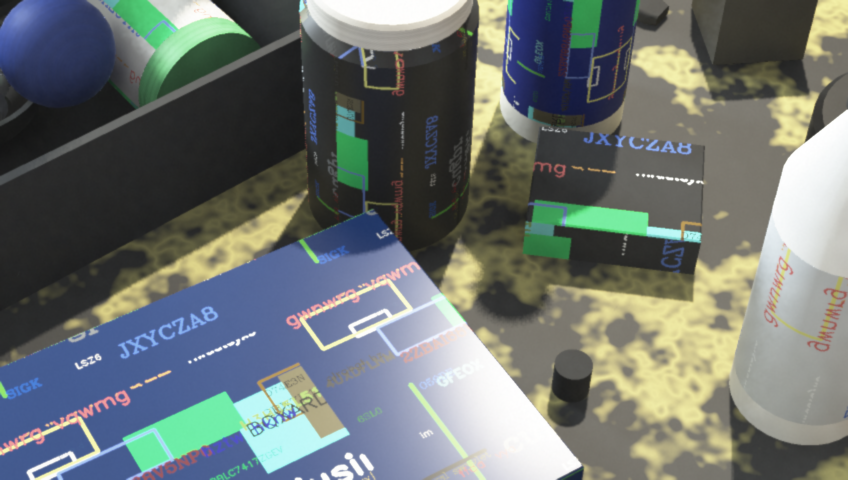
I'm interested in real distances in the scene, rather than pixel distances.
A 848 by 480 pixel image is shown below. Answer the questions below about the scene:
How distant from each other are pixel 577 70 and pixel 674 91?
0.306 ft

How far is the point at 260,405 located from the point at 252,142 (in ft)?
0.659

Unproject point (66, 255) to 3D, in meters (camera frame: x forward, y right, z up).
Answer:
(0.758, -0.169, -0.007)

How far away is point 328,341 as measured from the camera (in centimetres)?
65.8

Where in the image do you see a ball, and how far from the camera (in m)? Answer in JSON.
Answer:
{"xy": [56, 51], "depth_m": 0.758}

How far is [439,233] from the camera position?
2.545ft

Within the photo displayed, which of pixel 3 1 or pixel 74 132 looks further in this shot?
pixel 3 1

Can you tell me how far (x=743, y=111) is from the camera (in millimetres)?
856

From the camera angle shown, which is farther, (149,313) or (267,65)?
(267,65)

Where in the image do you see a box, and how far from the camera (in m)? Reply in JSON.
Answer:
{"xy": [616, 200], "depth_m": 0.775}

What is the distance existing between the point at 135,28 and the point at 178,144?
72 millimetres

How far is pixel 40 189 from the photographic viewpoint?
28.36 inches

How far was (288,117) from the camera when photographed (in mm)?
805

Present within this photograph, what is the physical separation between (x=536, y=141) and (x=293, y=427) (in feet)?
0.872

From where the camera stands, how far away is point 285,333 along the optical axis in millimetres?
660

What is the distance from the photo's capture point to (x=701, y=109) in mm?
857

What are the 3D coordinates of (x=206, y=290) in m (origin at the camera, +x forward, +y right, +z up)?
(0.675, -0.092, -0.021)

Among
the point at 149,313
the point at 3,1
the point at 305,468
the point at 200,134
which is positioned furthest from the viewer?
the point at 3,1

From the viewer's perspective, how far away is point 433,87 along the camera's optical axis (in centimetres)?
70.1
